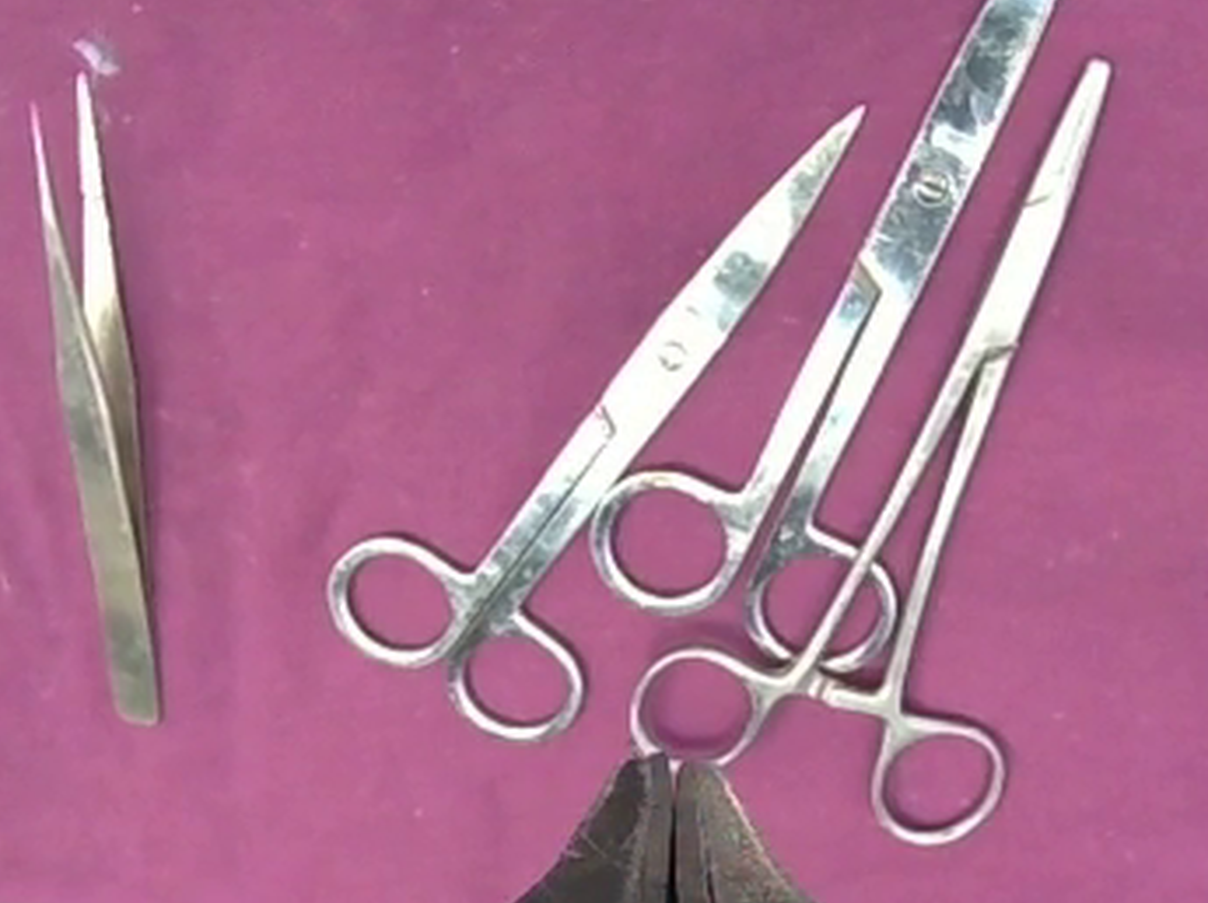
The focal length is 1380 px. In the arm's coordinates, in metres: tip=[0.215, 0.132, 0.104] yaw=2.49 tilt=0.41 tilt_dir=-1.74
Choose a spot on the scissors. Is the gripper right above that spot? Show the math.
Scissors: at (964, 400)
Where the gripper would land: (792, 455)
Offset right in the picture ≈ 0.027 m
Offset up in the picture ≈ 0.012 m
Picture right, in the arm's axes = (cos(yaw), sin(yaw)) = (cos(2.49), sin(2.49)) = (-0.795, 0.606)
Picture up, in the arm's axes = (-sin(yaw), cos(yaw)) = (-0.606, -0.795)
Move = offset right × picture right + offset up × picture up = 0.027 × (-0.795, 0.606) + 0.012 × (-0.606, -0.795) = (-0.029, 0.007) m
Target = tip + move = (0.215, 0.132) + (-0.029, 0.007) = (0.186, 0.139) m
Length of the move = √((-0.029)² + 0.007²) = 0.030 m
Lined up (within 0.02 m)? 0.030 ≥ 0.02, so no
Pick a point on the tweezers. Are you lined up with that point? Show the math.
Tweezers: at (92, 365)
Where the gripper would land: (792, 455)
Offset right in the picture ≈ -0.124 m
Offset up in the picture ≈ 0.010 m
Picture right, in the arm's axes = (cos(yaw), sin(yaw)) = (cos(2.49), sin(2.49)) = (-0.795, 0.606)
Picture up, in the arm's axes = (-sin(yaw), cos(yaw)) = (-0.606, -0.795)
Move = offset right × picture right + offset up × picture up = -0.124 × (-0.795, 0.606) + 0.010 × (-0.606, -0.795) = (0.093, -0.083) m
Target = tip + move = (0.215, 0.132) + (0.093, -0.083) = (0.308, 0.049) m
Length of the move = √(0.093² + (-0.083)²) = 0.125 m
Lined up (within 0.02 m)? 0.125 ≥ 0.02, so no
